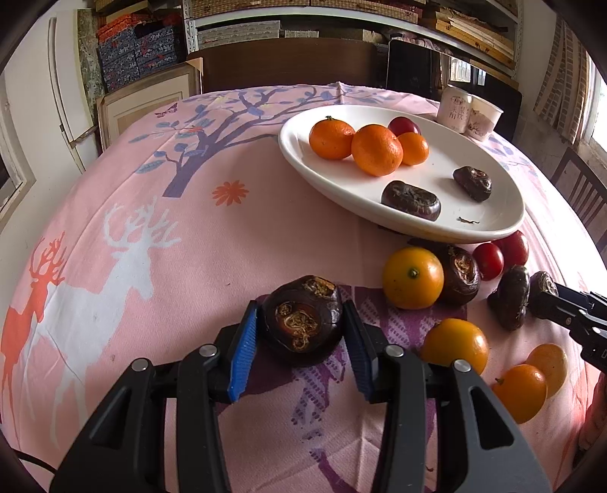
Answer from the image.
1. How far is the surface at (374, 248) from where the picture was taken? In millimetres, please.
Approximately 157 millimetres
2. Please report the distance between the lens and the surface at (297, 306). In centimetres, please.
Approximately 10.5 centimetres
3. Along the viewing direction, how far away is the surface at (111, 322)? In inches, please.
Approximately 4.5 inches
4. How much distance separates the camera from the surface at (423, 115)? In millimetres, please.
Approximately 365 millimetres
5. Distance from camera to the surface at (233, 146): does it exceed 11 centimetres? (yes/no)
Yes
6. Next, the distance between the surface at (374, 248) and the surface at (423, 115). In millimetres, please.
Approximately 392 millimetres
